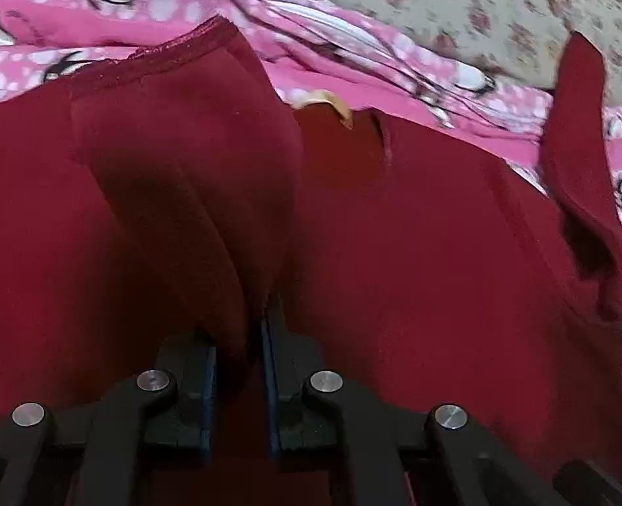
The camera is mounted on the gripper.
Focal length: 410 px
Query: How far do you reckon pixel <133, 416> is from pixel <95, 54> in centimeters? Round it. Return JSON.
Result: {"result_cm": 26}
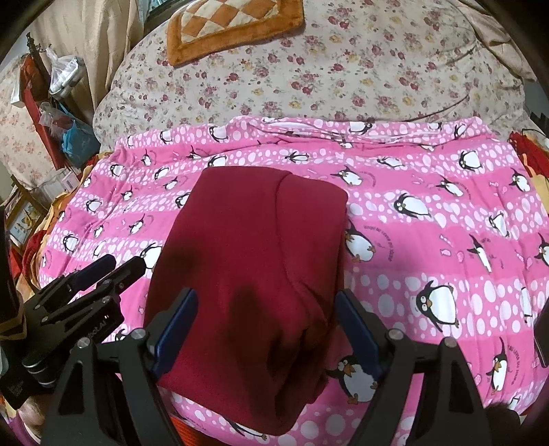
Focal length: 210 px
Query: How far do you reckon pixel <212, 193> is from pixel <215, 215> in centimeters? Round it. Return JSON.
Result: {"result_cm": 4}
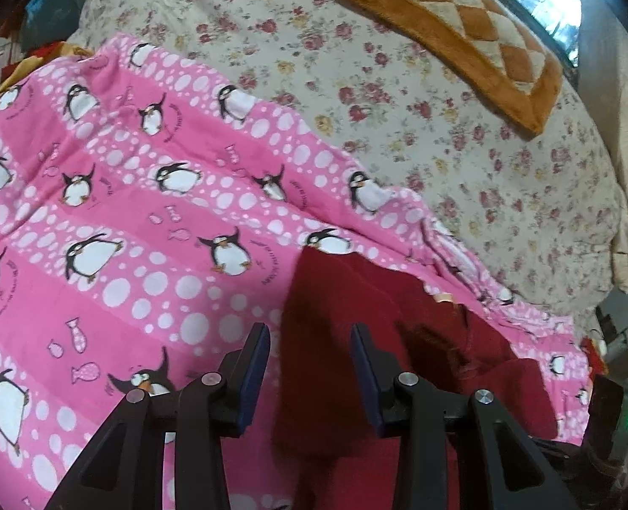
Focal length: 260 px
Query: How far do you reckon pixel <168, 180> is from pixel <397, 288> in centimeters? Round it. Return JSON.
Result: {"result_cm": 28}
